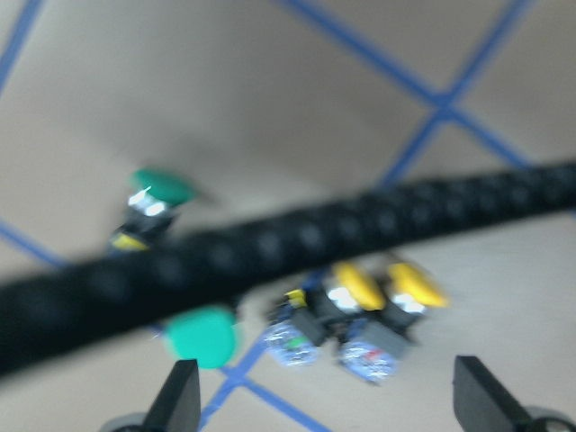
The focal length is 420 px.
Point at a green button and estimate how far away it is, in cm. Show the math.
Pixel: (165, 186)
Edge pixels: (135, 172), (190, 199)
Apparent span = √((190 − 135)² + (199 − 172)²) = 61 px
Actual span ≈ 3.7 cm
Distance = focal length × actual span ÷ apparent span = 420 × 3.7 ÷ 61 = 25.5 cm
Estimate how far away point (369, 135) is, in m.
0.27
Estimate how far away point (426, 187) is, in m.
0.27
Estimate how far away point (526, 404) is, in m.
0.31
